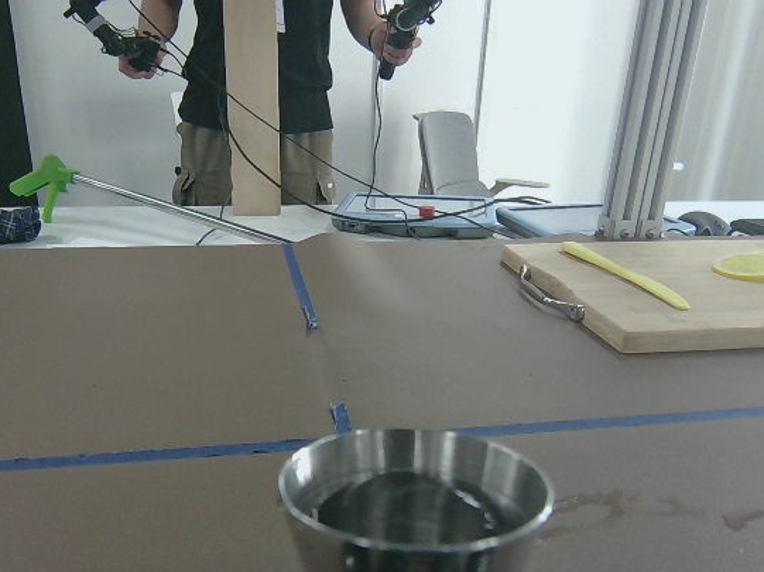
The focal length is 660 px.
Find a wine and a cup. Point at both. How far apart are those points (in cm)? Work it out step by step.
Wine: at (411, 506), depth ≈ 18.5 cm
Cup: at (414, 550), depth ≈ 14.2 cm
Gap in the image plane ≈ 0.4 cm
Depth gap = 18.5 − 14.2 = 4.3 cm
Distance = √(gap in the image plane² + depth gap²) = √(0.4² + 4.3²) = 4.3 cm
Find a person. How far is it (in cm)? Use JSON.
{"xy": [309, 71], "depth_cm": 158.8}
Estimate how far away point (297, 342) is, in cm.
47.5
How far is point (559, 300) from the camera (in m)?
0.56
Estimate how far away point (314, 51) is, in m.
1.59
